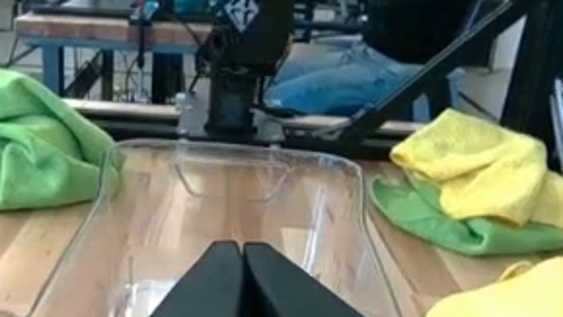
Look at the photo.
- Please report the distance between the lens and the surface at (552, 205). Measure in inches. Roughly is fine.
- 24 inches.
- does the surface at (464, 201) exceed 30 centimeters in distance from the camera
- Yes.
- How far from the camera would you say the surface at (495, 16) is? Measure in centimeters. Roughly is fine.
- 73 centimeters.
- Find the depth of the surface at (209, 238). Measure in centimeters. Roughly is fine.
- 53 centimeters.
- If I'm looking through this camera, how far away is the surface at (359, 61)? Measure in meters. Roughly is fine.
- 2.39 meters.
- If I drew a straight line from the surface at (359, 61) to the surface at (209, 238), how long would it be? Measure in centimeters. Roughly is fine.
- 194 centimeters.
